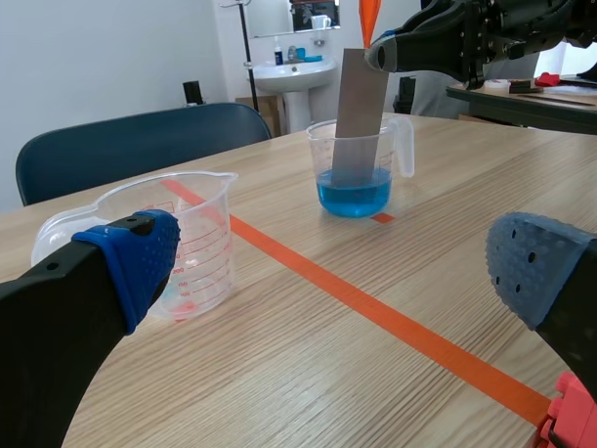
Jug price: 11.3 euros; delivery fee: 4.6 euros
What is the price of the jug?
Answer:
11.3 euros
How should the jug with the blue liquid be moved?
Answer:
Keep it upright and move it slowly.
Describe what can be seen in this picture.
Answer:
A wooden table holds two clear plastic measuring jugs, one of them containing blue liquid with a flat grey piece standing in it. A strip of orange-red tape runs across the table, and black robot arms with blue textured fingertips reach in. Behind the table are a dark blue chair and a white washbasin against the wall.
Is the camera more than 4m away from the surface at 135,55? Reply YES or NO.
Answer:
NO
Identify whichever of the white washbasin at pixel 295,71 and the surface at 426,380 lies farther from the camera.
Answer:
The white washbasin at pixel 295,71 is further away.
Give me the range from the camera to the surface at 352,345. Round it.
Answer:
About 0.24m from the camera.
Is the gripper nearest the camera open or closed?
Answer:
It is open, with its two fingers spread wide apart.
